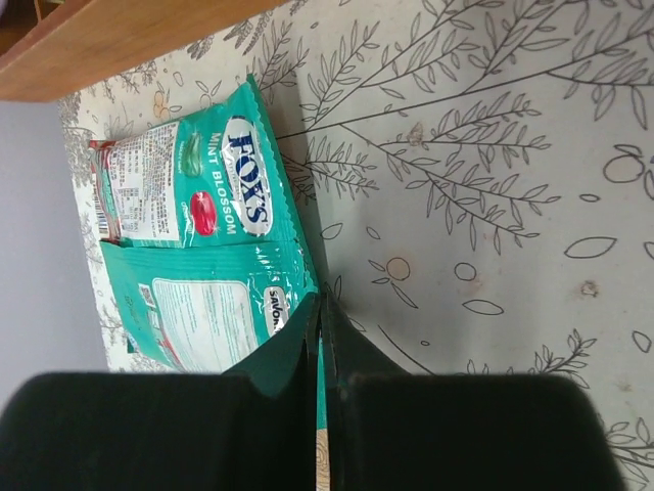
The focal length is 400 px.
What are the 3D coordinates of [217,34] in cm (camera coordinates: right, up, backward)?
(-4.6, 8.9, -16.2)

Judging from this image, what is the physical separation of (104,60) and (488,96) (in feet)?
0.604

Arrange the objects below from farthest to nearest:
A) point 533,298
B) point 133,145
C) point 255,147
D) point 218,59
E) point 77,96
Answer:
point 77,96 > point 133,145 > point 218,59 > point 255,147 > point 533,298

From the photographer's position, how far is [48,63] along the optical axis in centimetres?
19.4

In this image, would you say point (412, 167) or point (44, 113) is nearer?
point (412, 167)

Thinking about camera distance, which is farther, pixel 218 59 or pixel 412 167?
pixel 218 59

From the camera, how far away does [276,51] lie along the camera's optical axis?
0.471 ft

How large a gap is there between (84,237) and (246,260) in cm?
22.4

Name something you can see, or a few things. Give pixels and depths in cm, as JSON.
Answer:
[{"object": "worktop", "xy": [491, 205], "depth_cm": 10.6}, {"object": "teal packet", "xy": [204, 317], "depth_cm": 18.7}]

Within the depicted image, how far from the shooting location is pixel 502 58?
0.097 meters

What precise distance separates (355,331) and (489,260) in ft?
0.140

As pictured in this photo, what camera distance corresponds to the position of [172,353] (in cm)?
21.9

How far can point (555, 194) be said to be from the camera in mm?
96

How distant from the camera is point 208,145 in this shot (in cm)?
15.6

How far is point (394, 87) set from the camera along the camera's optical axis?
0.117 meters

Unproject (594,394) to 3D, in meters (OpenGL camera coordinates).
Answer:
(0.067, -0.036, -0.100)

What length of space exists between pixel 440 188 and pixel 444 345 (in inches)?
1.92

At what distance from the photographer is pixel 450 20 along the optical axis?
0.103 m
